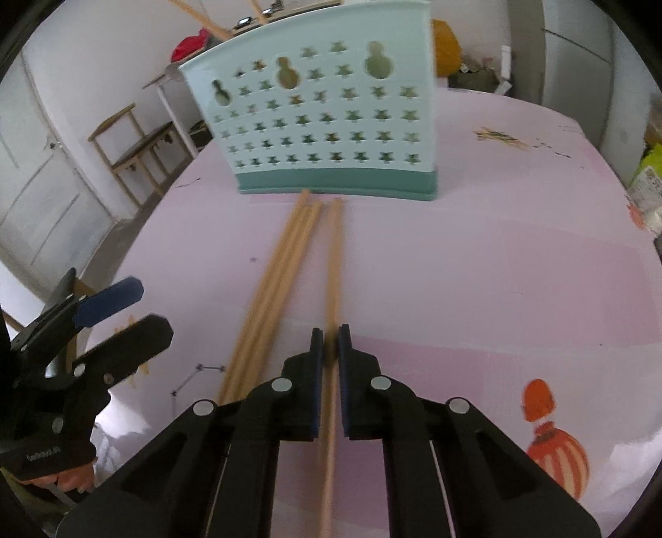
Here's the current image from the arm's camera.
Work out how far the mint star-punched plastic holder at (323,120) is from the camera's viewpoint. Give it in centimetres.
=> ~14.5 centimetres.
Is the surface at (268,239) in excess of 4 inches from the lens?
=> Yes.
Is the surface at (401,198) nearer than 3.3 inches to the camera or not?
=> No.
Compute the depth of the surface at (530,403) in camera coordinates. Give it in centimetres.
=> ~8.3 centimetres.
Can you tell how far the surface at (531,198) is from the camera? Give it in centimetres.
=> ~15.2 centimetres.
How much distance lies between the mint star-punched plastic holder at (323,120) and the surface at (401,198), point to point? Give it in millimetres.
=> ~79 millimetres.
